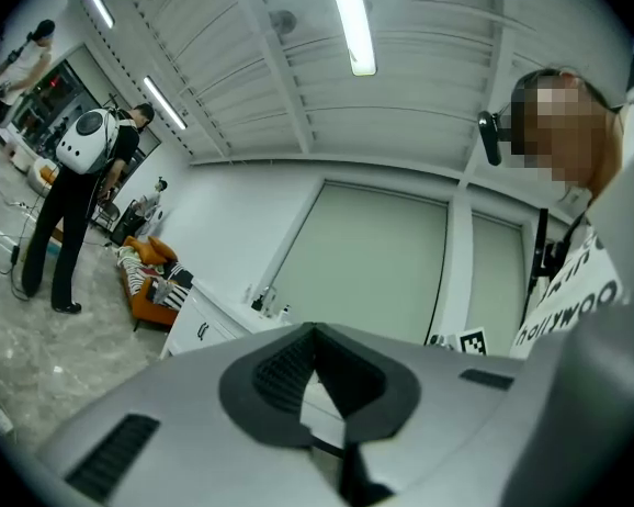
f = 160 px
Depth comparison between pixel (228, 112) and pixel (210, 183): which is farther? Tell me briefly.
pixel (210, 183)
Let me know the depth of pixel (253, 189). Tell me briefly.
2.24 m or so.
quick q: the white wall @ (230, 209) under 3 m from the cam?
yes
What distance separates pixel (405, 103) from the camera? Answer in a sentence.
I'd say 1.10 m.
distance camera pixel (245, 317)
Tell me briefly.
0.91 m.
What's the z-distance of pixel (331, 257) from the camera? Answer in a sentence.
Pixel (331, 257) sits about 1.67 m away.
Quick check: how far is pixel (228, 112) from pixel (405, 103)? Tell me briefly.
Around 2.48 m, point to point.
Need depth of pixel (170, 269) from the camera. Tell me briefly.
Looks like 1.88 m.
